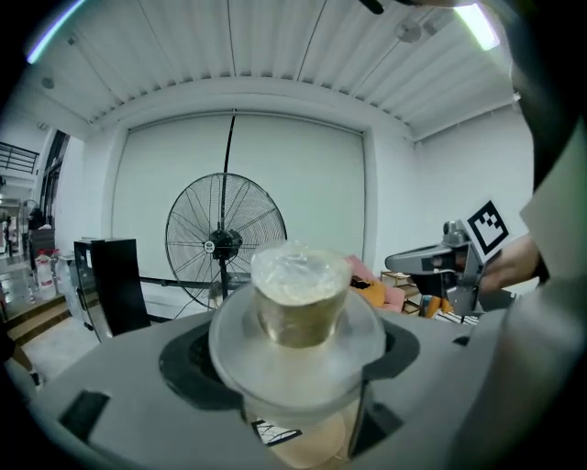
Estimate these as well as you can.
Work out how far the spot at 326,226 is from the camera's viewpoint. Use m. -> 1.69
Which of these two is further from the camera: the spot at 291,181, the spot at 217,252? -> spot at 291,181
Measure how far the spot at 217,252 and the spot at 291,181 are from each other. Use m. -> 1.17
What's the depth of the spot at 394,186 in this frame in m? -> 1.61
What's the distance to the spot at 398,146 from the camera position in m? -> 1.60
